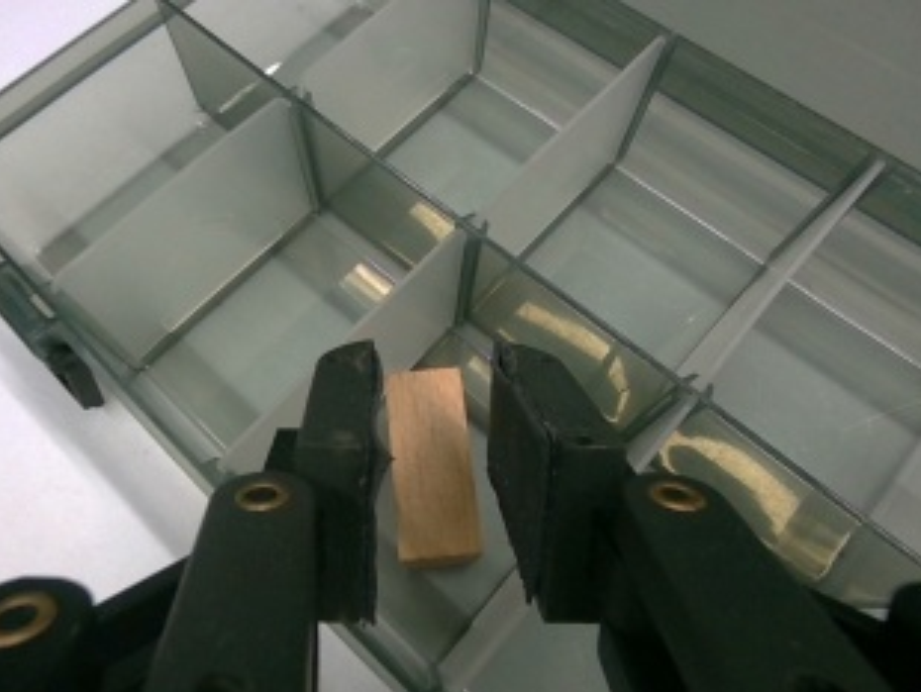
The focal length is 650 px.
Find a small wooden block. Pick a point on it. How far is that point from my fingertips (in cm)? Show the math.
Where the fingertips would meet: pixel (430, 393), depth ≈ 11.2 cm
Small wooden block: pixel (435, 488), depth ≈ 10.3 cm
Forward = object depth - fingertip depth = 10.3 - 11.2 = -0.9 cm
Right of the fingertips ≈ 0.0 cm
Down from the fingertips ≈ 1.5 cm
Distance = √(forward² + right² + down²) = √((-0.9)² + 0.0² + 1.5²) = 1.7 cm
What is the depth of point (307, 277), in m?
0.163
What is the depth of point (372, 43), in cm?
14.4
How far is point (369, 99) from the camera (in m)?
0.157
